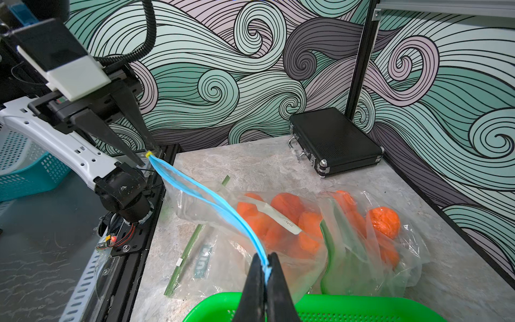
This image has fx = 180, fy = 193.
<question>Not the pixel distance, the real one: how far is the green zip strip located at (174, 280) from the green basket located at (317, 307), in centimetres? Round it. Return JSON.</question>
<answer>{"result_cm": 29}</answer>
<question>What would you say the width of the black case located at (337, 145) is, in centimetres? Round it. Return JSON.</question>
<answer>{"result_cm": 30}</answer>
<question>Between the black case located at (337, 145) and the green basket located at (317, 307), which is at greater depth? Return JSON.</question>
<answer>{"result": "black case"}</answer>
